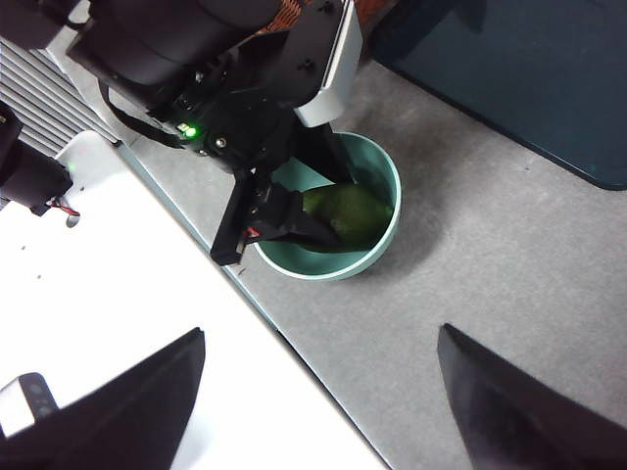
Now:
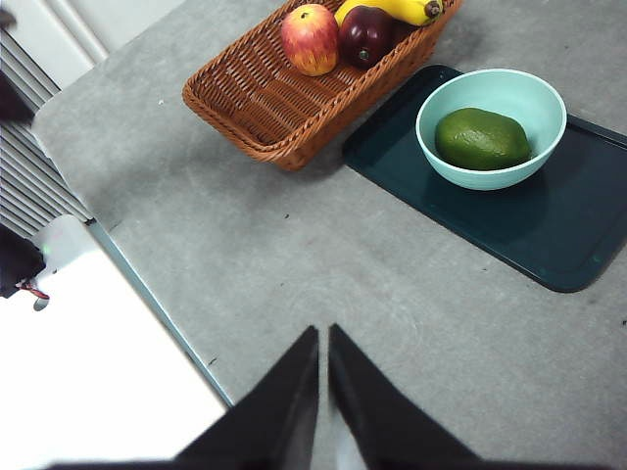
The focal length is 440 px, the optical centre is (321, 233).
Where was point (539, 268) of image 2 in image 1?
[588, 165]
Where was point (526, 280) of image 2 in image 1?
[573, 178]
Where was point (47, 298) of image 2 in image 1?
[78, 215]
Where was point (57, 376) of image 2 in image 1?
[96, 288]
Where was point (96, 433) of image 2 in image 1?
[137, 339]
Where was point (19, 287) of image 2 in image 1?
[49, 205]
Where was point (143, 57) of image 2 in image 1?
out of view
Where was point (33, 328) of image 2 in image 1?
[69, 244]
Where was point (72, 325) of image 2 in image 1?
[104, 240]
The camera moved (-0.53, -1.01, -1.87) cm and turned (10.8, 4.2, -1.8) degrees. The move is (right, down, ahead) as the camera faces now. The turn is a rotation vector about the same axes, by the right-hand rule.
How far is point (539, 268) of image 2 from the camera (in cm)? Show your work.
Same point in image 1: (588, 165)
Lens distortion: small
Without the rotation = (588, 165) rotated by (-10.8, -4.2, 1.8) degrees = (544, 257)
Shift in y = 257 - 268 = -11 px
Pixels from centre = 257 - 233 = 24 px
Depth = (focal length * move down - pixels from centre * move ahead) / shift = (440 * (-1.01) - 24 * (-1.87)) / (-11) = (-444.4 - (-44.88)) / (-11) = -399.52 / (-11) = 36.3 cm
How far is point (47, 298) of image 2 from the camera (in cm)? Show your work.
Same point in image 1: (78, 215)
Lens distortion: small
Without the rotation = (78, 215) rotated by (-10.8, -4.2, 1.8) degrees = (31, 291)
Shift in x = 31 - 47 = -16 px
Pixels from centre = 31 - 321 = -290 px
Depth = (focal length * move right - pixels from centre * move ahead) / shift = (440 * (-0.53) - (-290) * (-1.87)) / (-16) = (-233.2 - 542.3) / (-16) = -775.5 / (-16) = 48.5 cm
